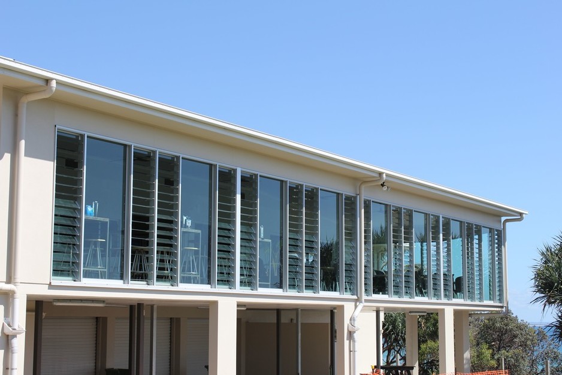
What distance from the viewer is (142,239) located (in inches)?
511

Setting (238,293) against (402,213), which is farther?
(402,213)

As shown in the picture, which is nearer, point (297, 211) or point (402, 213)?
point (297, 211)

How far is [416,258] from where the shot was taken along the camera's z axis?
20.5 metres

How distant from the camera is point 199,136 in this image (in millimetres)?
14203

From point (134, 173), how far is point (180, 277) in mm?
2116

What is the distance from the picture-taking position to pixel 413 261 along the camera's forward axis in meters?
20.3

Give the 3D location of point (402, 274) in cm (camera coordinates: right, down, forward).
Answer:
(324, 232, 1977)

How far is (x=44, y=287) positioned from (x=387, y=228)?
33.9 ft

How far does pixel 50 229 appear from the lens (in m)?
11.6

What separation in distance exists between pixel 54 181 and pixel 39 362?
360 cm

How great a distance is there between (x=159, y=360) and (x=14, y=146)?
37.1 ft

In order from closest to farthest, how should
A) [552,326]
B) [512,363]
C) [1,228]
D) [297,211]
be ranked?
[1,228]
[297,211]
[552,326]
[512,363]

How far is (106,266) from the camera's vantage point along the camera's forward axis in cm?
1244

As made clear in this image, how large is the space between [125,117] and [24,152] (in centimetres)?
210

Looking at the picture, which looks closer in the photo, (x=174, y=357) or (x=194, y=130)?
(x=194, y=130)

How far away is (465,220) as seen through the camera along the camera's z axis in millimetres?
22781

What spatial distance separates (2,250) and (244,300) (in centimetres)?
541

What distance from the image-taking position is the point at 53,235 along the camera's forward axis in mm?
11680

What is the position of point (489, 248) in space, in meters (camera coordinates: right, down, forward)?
(6.72, 1.96, 24.00)

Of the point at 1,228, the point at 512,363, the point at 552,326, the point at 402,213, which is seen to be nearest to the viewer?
the point at 1,228

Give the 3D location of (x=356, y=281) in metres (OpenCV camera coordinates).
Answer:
(1.83, 2.28, 18.06)

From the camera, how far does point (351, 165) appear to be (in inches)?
680
